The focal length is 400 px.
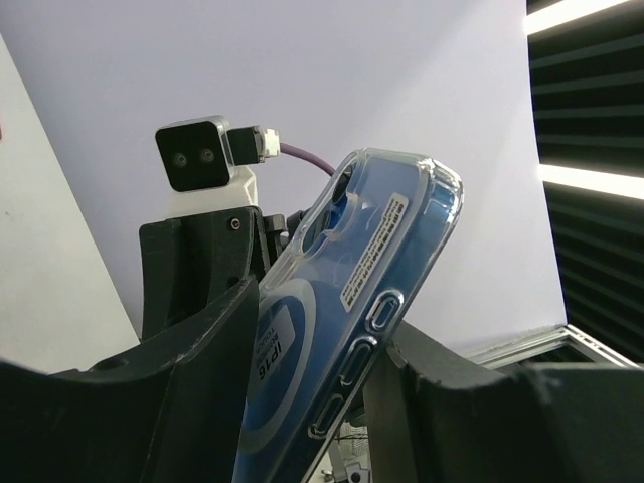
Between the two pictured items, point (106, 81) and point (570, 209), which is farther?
point (570, 209)

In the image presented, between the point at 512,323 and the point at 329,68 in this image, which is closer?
the point at 329,68

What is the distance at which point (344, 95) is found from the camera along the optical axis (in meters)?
0.765

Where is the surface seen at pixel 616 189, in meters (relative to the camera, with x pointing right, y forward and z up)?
(1.584, 2.089, 0.301)

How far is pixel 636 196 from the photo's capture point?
198.4cm

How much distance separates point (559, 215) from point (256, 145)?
9.453ft

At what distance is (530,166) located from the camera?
34.47 inches

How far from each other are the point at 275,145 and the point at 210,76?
523mm

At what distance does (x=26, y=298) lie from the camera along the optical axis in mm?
490

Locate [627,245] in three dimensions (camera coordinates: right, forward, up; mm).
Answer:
(1685, 2142, 6)

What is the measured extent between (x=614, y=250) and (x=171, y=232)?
267.7 centimetres

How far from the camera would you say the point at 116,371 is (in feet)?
0.218

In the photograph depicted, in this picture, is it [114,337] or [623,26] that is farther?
[623,26]

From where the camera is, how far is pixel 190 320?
0.338 ft

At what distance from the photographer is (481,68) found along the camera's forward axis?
0.801m

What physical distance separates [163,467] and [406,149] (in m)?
0.807

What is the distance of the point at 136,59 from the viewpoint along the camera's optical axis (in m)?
0.681

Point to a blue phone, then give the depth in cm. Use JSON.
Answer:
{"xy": [292, 382], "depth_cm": 12.2}
